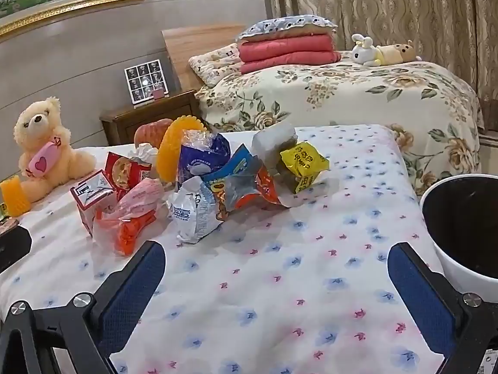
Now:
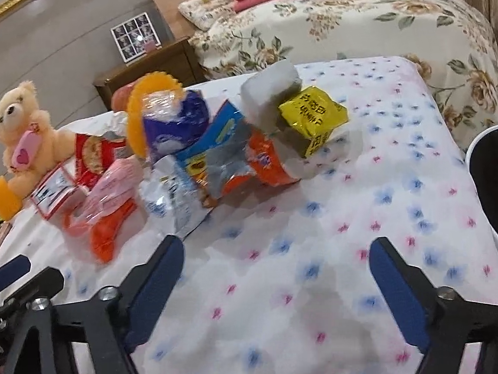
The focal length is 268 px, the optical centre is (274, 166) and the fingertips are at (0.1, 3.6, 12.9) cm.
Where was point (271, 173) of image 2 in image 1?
[270, 198]
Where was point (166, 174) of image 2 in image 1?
[190, 191]
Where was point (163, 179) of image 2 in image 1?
[188, 194]
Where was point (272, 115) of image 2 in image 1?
[274, 159]
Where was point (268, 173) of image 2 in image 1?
[268, 197]
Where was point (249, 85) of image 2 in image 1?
[258, 136]
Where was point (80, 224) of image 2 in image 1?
[112, 219]
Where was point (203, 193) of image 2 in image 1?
[218, 208]
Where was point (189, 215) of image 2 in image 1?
[205, 223]
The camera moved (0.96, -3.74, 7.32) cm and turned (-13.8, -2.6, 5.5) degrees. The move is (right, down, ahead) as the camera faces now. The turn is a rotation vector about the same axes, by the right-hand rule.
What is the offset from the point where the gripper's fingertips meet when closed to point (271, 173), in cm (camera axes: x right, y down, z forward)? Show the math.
Match in image 1: (270, 198)
Lens distortion: small
Corrected for the turn = (270, 198) rotated by (13.8, 2.6, -5.5) degrees = (282, 133)
Disparity in y = 133 - 173 = -40 px
Pixels from centre = 133 - 166 = -33 px
Depth = (focal length × move down - pixels from centre × move ahead) / disparity = (268 × (-3.74) - (-33) × 7.32) / (-40) = (-1002.32 - (-241.56)) / (-40) = -760.76 / (-40) = 19.0 cm
Right of the camera = (x - centre x) × depth / focal length = (271 - 274) × 19.0 / 268 = -0.2 cm
Down from the camera = (y - centre y) × depth / focal length = (173 - 166) × 19.0 / 268 = 0.5 cm
From the fingertips = (right, down, depth) - fingertips = (-0.2, 0.5, 19.0) - (0.1, 3.6, 12.9) = (-0.3, -3.1, 6.1) cm
Is that point where the fingertips would close? no
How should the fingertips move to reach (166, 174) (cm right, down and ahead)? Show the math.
Match in image 1: (190, 191)
Lens distortion: small
Corrected for the turn = (190, 191) rotated by (13.8, 2.6, -5.5) degrees = (203, 134)
Disparity in y = 134 - 174 = -40 px
Pixels from centre = 134 - 166 = -32 px
Depth = (focal length × move down - pixels from centre × move ahead) / disparity = (268 × (-3.74) - (-32) × 7.32) / (-40) = (-1002.32 - (-234.24)) / (-40) = -768.08 / (-40) = 19.2 cm
Right of the camera ≈ -8.2 cm
Down from the camera ≈ 0.6 cm
From the fingertips = (right, down, depth) - fingertips = (-8.2, 0.6, 19.2) - (0.1, 3.6, 12.9) = (-8.3, -3.0, 6.3) cm
Is that point where the fingertips would close? no
